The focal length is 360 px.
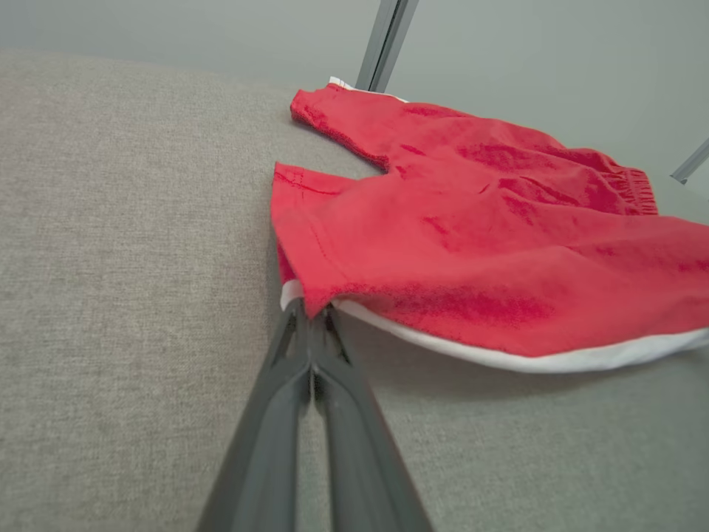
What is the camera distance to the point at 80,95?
24.1cm

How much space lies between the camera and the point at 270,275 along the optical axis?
174 millimetres

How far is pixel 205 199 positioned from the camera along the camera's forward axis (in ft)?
0.640

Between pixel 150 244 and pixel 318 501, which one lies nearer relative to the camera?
pixel 318 501

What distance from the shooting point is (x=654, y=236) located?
24.1cm

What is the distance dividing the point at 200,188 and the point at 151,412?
0.127m

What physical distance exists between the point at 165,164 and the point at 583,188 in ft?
1.014

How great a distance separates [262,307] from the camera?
160 mm

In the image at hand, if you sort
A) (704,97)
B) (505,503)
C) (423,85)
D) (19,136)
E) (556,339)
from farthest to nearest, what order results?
(704,97)
(423,85)
(19,136)
(556,339)
(505,503)

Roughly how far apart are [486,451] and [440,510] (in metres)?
0.034

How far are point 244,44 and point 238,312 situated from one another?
60.2cm

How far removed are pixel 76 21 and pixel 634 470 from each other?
781 millimetres

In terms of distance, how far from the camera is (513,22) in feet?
2.306

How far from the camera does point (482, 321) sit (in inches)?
6.47

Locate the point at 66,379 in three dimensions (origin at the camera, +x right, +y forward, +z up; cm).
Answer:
(-10.2, 11.6, -4.0)

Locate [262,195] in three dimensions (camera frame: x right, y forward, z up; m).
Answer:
(-0.054, 0.212, 0.042)

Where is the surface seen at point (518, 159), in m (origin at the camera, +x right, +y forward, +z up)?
(0.136, 0.318, 0.088)

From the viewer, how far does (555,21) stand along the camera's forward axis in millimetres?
721

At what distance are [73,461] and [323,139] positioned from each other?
0.254 metres

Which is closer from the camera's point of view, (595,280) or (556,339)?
(556,339)

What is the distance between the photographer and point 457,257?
0.204m

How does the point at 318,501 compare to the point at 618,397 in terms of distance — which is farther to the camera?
the point at 618,397

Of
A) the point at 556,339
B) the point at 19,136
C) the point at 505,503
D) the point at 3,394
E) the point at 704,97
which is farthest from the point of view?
the point at 704,97
